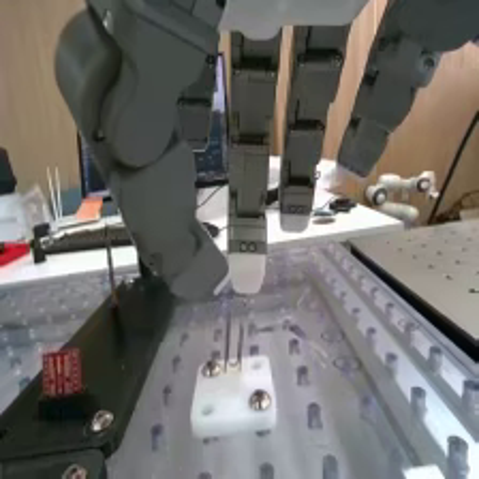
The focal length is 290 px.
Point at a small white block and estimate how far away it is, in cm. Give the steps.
Position in the image: (221, 407)
Endpoints: (192, 403), (273, 391)
Size in the image = sqrt((273 - 192)^2 + (403 - 391)^2) = 82 px
Physical size ≈ 3.8 cm
Distance = focal length * physical size / size in the image = 290 * 3.8 / 82 = 13.4 cm
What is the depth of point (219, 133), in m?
0.942
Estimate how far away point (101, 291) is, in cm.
30.8
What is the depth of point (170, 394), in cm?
15.7
